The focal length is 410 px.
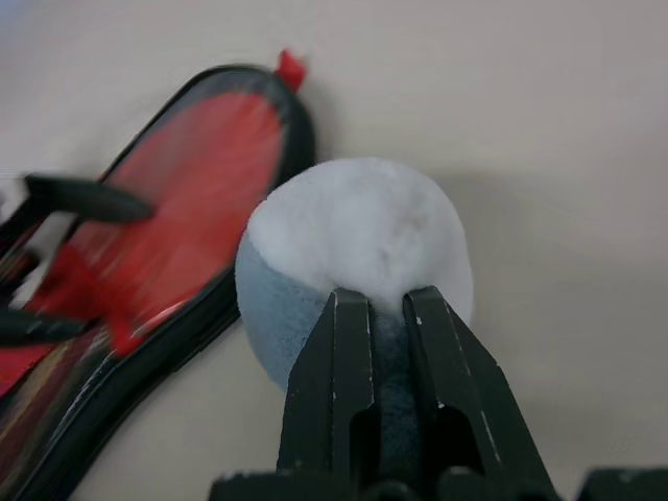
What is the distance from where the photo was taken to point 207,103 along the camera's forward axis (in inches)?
9.75

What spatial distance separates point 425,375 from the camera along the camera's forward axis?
0.220 feet

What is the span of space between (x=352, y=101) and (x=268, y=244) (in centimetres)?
13.5

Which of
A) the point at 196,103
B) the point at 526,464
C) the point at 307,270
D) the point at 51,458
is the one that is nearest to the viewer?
the point at 526,464

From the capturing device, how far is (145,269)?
0.690 feet

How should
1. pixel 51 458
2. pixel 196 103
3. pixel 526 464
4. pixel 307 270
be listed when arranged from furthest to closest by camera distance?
1. pixel 196 103
2. pixel 51 458
3. pixel 307 270
4. pixel 526 464

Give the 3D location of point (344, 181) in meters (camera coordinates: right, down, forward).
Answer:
(0.004, -0.018, 0.109)

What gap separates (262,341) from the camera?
4.40 inches

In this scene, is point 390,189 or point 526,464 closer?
point 526,464

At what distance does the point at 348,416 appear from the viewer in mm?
59

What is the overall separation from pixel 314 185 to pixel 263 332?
0.139ft

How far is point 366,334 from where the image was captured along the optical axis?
0.073m

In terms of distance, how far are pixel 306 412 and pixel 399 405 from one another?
0.078ft

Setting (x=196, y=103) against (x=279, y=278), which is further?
(x=196, y=103)

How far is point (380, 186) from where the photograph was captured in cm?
10.3

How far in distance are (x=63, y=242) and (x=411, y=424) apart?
0.247 meters

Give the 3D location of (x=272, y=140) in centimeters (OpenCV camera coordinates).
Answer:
(-2.7, -5.4, 20.1)

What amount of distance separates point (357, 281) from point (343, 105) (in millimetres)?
151

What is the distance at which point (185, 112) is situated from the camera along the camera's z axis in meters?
0.258

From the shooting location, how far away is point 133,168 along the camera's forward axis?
26.2 centimetres

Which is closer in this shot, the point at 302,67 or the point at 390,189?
the point at 390,189

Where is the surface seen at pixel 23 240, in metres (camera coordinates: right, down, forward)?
(-0.161, -0.005, 0.215)

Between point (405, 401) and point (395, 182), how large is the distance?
5.3 cm
